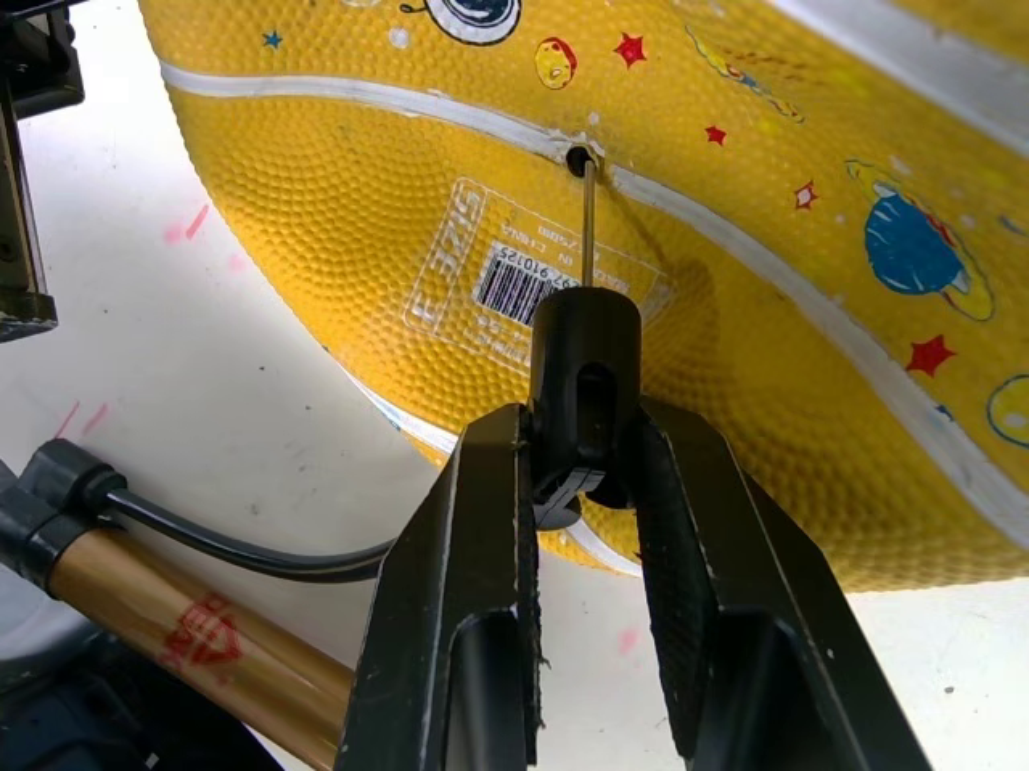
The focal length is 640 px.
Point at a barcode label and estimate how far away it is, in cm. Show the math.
Location: (524, 272)
Edge pixels: (507, 317), (535, 261)
Apparent size = sqrt((535 - 507)^2 + (317 - 261)^2) = 63 px
True size: about 1.3 cm
Distance = focal length * true size / apparent size = 640 * 1.3 / 63 = 13.2 cm
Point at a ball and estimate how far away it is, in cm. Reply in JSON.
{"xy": [756, 322], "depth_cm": 9.8}
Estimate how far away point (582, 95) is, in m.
0.11
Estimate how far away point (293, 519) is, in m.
0.23
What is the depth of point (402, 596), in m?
0.06
